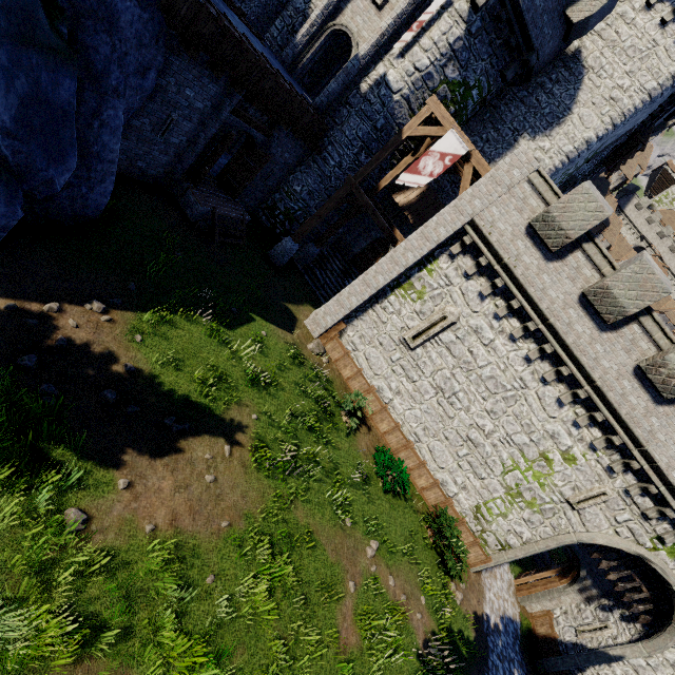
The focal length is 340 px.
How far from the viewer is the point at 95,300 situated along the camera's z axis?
8.04 meters

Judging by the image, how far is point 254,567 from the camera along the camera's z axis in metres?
7.70

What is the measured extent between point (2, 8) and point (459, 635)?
1922cm

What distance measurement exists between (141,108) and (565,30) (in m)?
17.0

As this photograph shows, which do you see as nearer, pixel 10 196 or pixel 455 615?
pixel 10 196

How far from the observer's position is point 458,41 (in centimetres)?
1420

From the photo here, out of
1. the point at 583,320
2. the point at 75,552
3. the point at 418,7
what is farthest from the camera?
the point at 418,7

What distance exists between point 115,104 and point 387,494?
49.5 feet

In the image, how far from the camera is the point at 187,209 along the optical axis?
13.4 meters

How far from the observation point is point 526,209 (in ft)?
38.9

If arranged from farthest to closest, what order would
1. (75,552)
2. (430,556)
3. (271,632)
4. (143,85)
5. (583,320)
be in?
(430,556), (583,320), (143,85), (271,632), (75,552)

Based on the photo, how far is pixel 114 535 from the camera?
6.08 metres

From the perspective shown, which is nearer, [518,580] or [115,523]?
[115,523]

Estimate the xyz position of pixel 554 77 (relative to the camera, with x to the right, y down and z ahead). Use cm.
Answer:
(1034, -1240, 1609)

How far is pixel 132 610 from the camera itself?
18.2 feet

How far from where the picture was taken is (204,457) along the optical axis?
8.29 meters

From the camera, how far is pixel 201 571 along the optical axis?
684 cm

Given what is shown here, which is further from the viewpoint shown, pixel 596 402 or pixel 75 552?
pixel 596 402

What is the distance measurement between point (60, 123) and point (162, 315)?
4.66 m

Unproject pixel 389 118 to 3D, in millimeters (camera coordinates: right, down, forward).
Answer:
(2452, -10279, 15852)

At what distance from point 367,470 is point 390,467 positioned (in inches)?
50.5

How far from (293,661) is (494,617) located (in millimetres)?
11614

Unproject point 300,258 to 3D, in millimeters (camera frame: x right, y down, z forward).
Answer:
(-2127, -4463, 19172)
